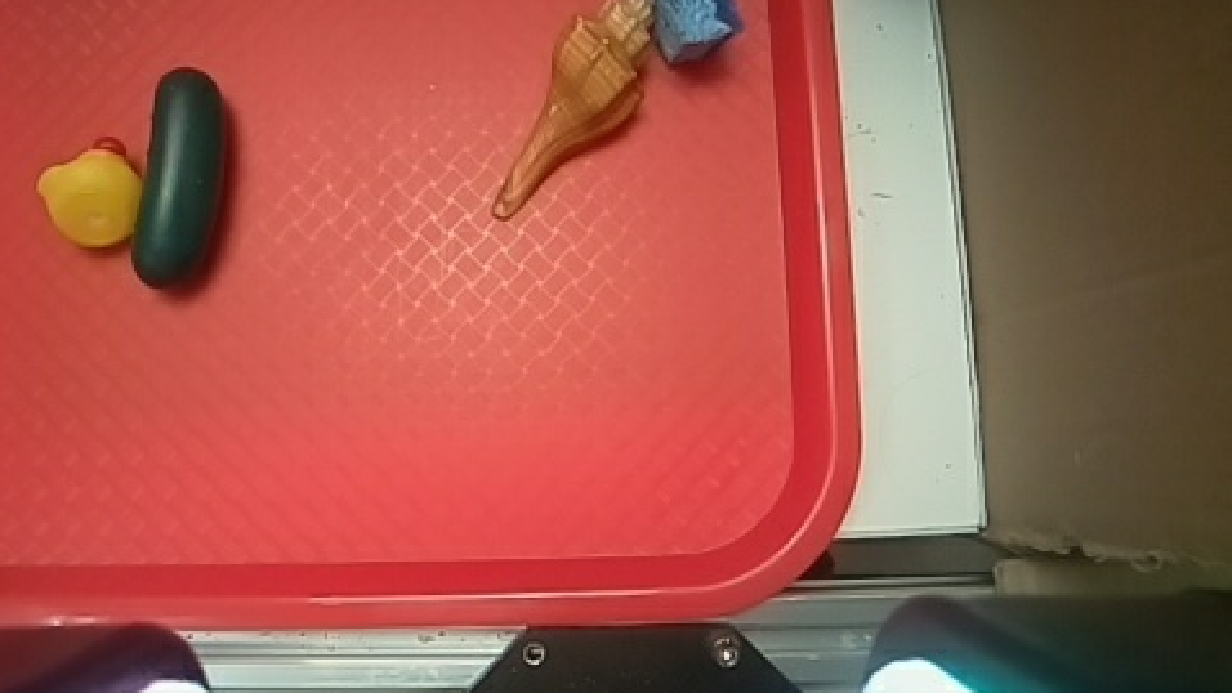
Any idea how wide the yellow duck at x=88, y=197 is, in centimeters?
A gripper closing on the yellow duck at x=88, y=197 needs an opening of about 3.4 centimeters.
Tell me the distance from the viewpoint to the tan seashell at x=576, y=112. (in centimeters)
The tan seashell at x=576, y=112 sits 28.9 centimeters from the camera.
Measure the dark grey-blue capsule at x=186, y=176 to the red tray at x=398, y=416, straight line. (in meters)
distance from the dark grey-blue capsule at x=186, y=176 to the red tray at x=398, y=416 is roughly 0.107 meters
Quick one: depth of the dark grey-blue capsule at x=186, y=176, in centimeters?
The dark grey-blue capsule at x=186, y=176 lies at roughly 28.2 centimeters from the camera.
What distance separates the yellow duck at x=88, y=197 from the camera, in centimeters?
The range from the camera to the yellow duck at x=88, y=197 is 28.3 centimeters.
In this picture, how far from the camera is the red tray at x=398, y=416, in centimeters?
The distance between the lens and the red tray at x=398, y=416 is 29.3 centimeters.
